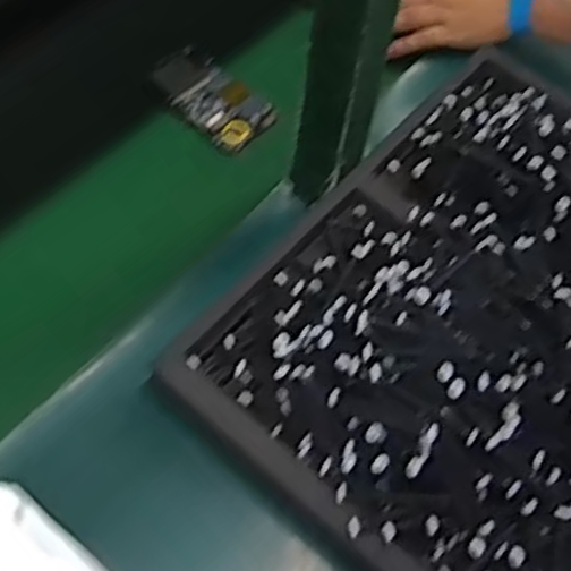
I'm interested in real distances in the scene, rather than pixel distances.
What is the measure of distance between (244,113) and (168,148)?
73mm

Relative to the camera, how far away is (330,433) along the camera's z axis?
19.39 inches

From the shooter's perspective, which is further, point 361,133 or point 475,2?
point 475,2

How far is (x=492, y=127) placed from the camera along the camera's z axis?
61.0 centimetres

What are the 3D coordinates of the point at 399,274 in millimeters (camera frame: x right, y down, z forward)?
(75, -8, 520)

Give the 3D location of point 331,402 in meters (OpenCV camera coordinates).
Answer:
(0.028, 0.070, 0.494)

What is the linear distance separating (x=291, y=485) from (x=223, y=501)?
0.047 m

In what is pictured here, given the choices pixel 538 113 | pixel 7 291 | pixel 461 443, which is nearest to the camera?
pixel 461 443

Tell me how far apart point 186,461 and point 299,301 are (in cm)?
12.8

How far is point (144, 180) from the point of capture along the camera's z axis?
68.1 cm

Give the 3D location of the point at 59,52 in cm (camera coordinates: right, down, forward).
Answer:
(-19.2, -19.8, 65.4)

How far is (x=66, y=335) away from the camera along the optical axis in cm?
69.7

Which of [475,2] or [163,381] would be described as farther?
[475,2]

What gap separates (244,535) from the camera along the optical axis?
498mm

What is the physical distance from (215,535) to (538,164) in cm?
33.1

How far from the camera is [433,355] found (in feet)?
1.576

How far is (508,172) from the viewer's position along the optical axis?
0.570 meters

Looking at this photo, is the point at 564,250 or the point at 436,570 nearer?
the point at 436,570

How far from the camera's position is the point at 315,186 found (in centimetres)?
61.2

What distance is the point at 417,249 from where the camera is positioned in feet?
1.792

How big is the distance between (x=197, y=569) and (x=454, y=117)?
399 millimetres

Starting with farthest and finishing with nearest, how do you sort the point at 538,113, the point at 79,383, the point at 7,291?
1. the point at 7,291
2. the point at 538,113
3. the point at 79,383

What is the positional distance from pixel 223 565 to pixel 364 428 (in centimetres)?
11.6
